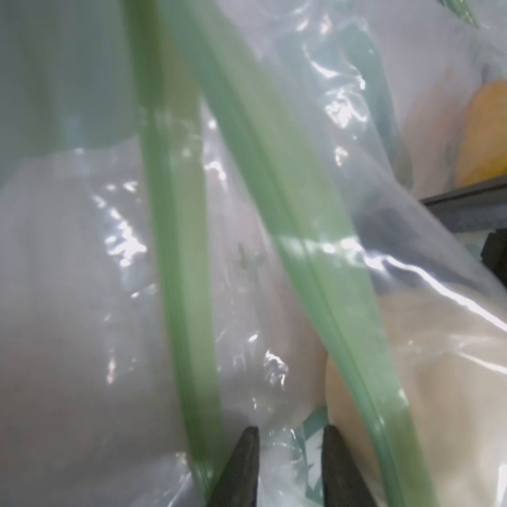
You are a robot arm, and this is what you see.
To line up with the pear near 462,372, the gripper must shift right.
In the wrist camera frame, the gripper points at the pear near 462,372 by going up.
